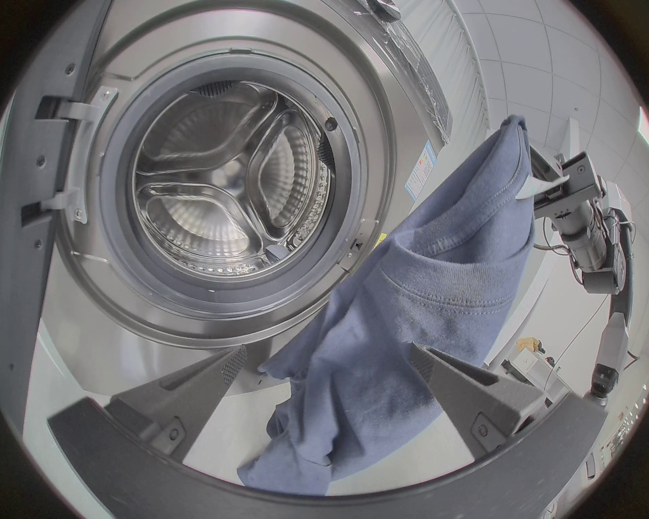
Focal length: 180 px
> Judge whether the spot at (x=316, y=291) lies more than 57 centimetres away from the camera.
No
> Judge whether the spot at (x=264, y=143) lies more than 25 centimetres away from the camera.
Yes
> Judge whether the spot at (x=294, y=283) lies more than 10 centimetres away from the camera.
Yes
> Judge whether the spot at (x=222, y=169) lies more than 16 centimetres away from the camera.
Yes
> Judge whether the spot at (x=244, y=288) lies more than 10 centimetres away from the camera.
Yes
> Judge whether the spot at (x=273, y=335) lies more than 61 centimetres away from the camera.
No
